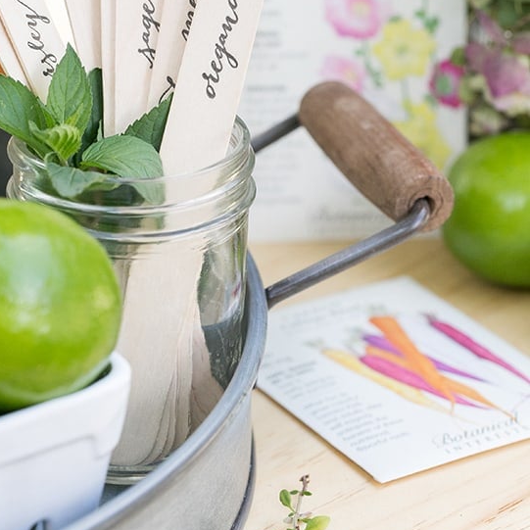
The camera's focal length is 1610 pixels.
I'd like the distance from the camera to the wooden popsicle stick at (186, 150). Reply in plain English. From the viewpoint of this photo, the wooden popsicle stick at (186, 150) is 45.6 cm away.
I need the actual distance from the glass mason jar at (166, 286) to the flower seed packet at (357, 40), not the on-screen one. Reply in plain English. The real-world distance between the glass mason jar at (166, 286) and the flower seed packet at (357, 40) is approximately 22.9 cm.
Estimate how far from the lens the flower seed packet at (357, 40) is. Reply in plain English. The z-distance from the camera to the flower seed packet at (357, 40) is 65.3 cm.
